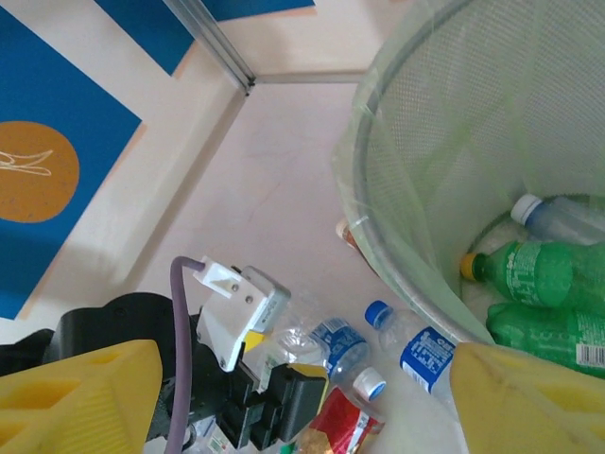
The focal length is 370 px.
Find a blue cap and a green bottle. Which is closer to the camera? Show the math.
Blue cap: at (379, 309), depth ≈ 42.4 cm
Green bottle: at (546, 274), depth ≈ 32.7 cm
Compare the depths: 32.7 < 42.4
Closer to the camera: green bottle
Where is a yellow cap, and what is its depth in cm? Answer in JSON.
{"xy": [467, 260], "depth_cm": 40.9}
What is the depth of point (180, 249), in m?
0.691
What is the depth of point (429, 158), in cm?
29.6
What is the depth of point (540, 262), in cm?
33.0
